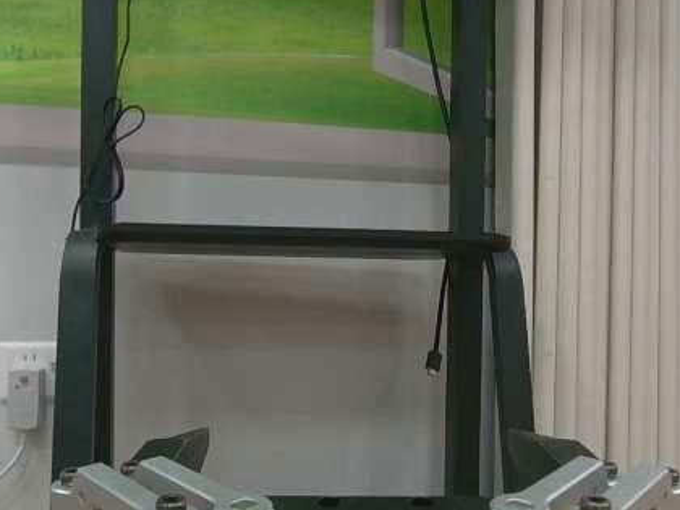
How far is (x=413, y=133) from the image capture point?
106.6 cm

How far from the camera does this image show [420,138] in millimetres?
1070

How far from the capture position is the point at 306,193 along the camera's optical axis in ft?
3.334

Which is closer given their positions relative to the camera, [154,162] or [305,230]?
[305,230]

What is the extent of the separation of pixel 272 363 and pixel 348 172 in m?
0.330

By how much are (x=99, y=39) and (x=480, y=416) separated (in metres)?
0.731

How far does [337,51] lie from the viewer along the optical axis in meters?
1.036

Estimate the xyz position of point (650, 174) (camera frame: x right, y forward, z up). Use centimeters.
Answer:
(48.7, 101.0, 12.7)

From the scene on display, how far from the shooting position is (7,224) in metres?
0.901

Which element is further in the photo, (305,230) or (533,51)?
(533,51)

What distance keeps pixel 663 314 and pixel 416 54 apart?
1.900 ft

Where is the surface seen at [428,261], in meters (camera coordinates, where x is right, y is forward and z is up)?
(0.147, 1.065, -0.012)

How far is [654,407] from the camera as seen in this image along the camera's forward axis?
99.5 cm

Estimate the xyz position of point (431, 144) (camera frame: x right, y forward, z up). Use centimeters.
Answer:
(15.2, 107.5, 18.3)

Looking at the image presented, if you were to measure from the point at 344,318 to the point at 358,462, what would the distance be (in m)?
0.240

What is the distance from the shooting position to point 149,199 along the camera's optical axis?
3.134 ft

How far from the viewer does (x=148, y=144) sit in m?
0.957

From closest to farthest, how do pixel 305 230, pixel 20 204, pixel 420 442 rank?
pixel 305 230, pixel 20 204, pixel 420 442

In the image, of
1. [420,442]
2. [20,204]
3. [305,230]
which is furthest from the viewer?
[420,442]

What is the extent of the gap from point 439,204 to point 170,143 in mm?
445

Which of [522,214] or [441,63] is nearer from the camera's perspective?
[522,214]

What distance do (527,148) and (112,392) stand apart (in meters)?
0.703

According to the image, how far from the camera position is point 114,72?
826 millimetres
